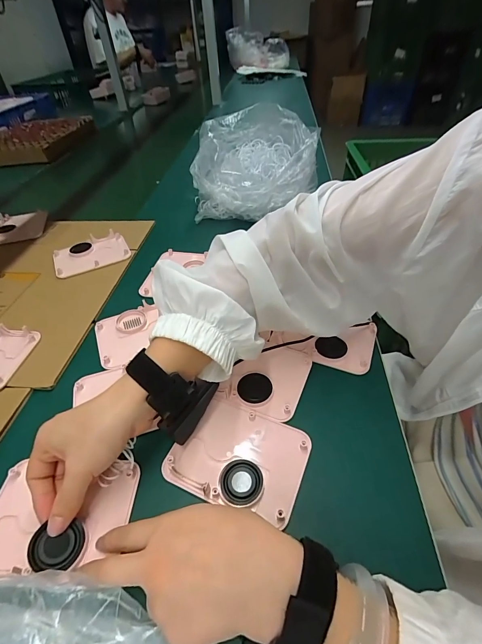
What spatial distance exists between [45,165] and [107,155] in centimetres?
31.5

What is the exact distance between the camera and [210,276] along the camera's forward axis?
28.3 centimetres

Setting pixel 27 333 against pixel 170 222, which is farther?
pixel 170 222

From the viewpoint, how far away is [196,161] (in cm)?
66.4

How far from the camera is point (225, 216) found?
2.214ft

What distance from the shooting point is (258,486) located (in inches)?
11.39

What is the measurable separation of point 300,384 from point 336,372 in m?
0.048

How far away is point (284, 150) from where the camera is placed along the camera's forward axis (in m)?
0.655

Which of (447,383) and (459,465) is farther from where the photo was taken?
(459,465)

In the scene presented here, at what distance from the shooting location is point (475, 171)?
0.208 meters

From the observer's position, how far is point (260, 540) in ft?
0.663

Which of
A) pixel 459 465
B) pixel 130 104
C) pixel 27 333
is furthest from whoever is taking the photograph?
pixel 130 104

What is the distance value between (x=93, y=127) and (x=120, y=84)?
0.568 meters

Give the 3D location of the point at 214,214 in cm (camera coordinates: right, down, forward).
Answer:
(-5.4, -22.4, 67.2)

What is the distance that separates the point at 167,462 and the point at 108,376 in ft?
0.462

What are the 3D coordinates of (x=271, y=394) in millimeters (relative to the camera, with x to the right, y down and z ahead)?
(34, 80, 358)

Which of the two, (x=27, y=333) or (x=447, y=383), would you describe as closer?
(x=447, y=383)

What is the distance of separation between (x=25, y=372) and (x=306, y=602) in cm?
38.3

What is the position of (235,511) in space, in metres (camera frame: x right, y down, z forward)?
(-0.004, 0.131, 0.224)

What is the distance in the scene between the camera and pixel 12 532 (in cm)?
27.7

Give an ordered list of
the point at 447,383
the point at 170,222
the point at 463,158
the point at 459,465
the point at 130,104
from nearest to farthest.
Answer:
the point at 463,158 → the point at 447,383 → the point at 459,465 → the point at 170,222 → the point at 130,104

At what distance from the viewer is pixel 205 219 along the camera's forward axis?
666mm

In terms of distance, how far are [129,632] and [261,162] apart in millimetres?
681
